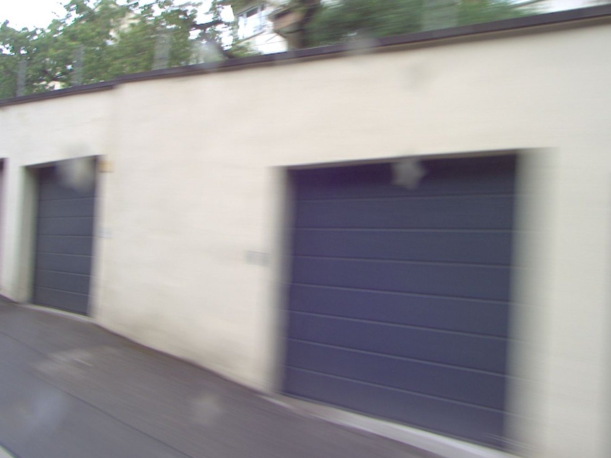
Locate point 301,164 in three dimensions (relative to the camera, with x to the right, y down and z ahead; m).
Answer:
(-0.04, -0.60, 4.47)

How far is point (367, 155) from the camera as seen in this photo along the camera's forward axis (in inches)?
161

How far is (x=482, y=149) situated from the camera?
3.63 meters

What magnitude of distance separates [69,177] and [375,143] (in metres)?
5.36

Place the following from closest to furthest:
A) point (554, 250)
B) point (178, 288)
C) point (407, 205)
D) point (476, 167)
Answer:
point (554, 250), point (476, 167), point (407, 205), point (178, 288)

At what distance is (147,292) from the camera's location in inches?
216

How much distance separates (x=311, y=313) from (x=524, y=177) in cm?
221

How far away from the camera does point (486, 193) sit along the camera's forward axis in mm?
3691

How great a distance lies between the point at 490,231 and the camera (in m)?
3.67

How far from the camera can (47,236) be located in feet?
24.8

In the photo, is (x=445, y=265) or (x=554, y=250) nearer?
(x=554, y=250)

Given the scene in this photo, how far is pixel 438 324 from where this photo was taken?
12.5ft

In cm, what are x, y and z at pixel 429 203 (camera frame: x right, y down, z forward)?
(106, -20, 394)

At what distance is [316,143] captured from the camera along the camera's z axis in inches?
174

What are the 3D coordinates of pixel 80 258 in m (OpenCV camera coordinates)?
(-3.43, 0.43, 6.83)

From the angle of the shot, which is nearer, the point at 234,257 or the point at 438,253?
the point at 438,253

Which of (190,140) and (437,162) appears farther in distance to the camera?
(190,140)

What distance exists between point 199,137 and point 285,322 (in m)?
2.22

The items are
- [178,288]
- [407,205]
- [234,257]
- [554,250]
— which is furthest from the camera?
[178,288]

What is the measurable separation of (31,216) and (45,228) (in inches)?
12.6

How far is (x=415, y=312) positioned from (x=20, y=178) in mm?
7056

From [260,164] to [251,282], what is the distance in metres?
1.17

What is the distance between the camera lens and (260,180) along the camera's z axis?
470cm
